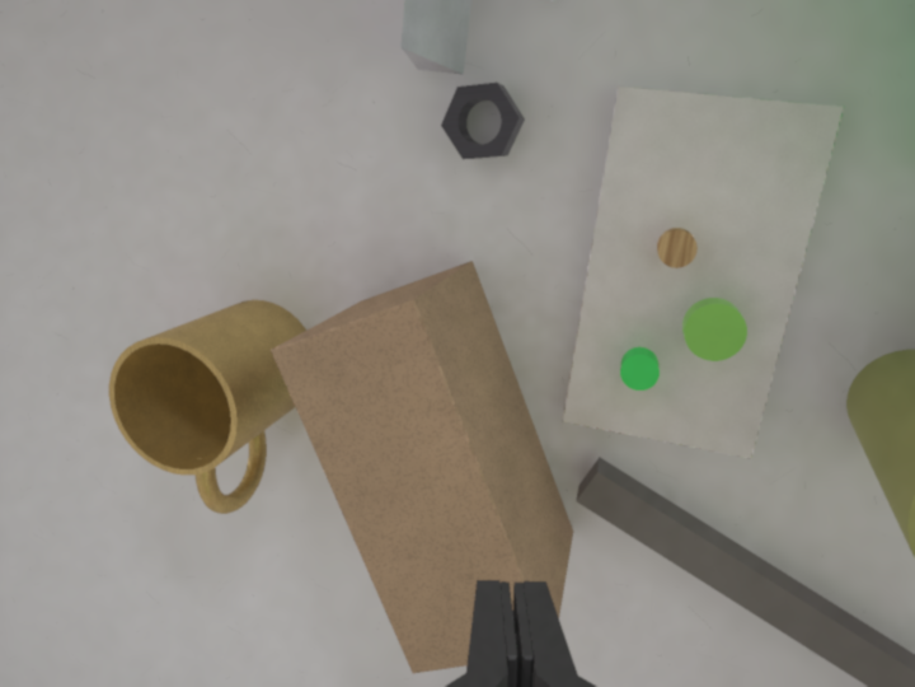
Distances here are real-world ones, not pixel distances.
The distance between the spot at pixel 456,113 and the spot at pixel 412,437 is 15.0 cm.
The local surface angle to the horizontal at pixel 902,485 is 84°.
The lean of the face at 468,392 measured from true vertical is 0°.
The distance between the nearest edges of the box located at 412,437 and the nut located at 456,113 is 5.0 cm.
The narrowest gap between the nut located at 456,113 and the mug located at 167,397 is 13.2 cm.
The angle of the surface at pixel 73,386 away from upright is 90°.
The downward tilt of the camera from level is 68°.
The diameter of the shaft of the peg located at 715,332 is 2.7 cm.
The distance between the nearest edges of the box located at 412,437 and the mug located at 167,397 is 3.8 cm.
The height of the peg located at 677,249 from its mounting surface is 1.1 cm.
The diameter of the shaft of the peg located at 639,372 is 1.8 cm.
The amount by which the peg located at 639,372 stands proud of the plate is 1.3 cm.
